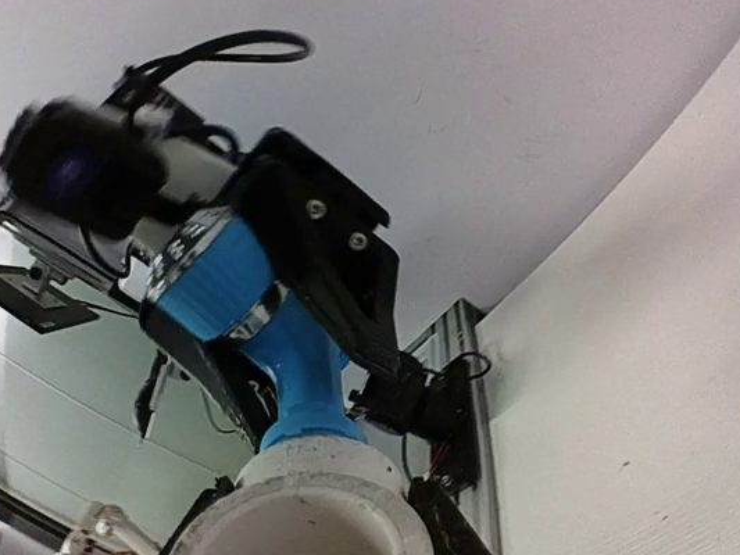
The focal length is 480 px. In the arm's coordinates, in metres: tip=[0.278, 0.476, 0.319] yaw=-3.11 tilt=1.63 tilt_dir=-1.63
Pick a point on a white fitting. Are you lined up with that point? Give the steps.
White fitting: pixel (310, 529)
Going straight down, the gripper lands at: (328, 506)
Error right in the image ≈ 0.002 m
Error up in the image ≈ -0.010 m
Image right, in the arm's axes = (cos(yaw), sin(yaw)) = (cos(-3.11), sin(-3.11)) = (-1.000, -0.032)
Image up, in the arm's axes = (-sin(yaw), cos(yaw)) = (0.032, -1.000)
Move = error right · image right + error up · image up = 0.002 · (-1.000, -0.032) + (-0.010) · (0.032, -1.000) = (-0.002, 0.010) m
Target = tip + move = (0.278, 0.476) + (-0.002, 0.010) = (0.276, 0.486) m
Length of the move = √((-0.002)² + 0.010²) = 0.010 m
Lined up (within 0.02 m)? 0.010 < 0.02, so yes
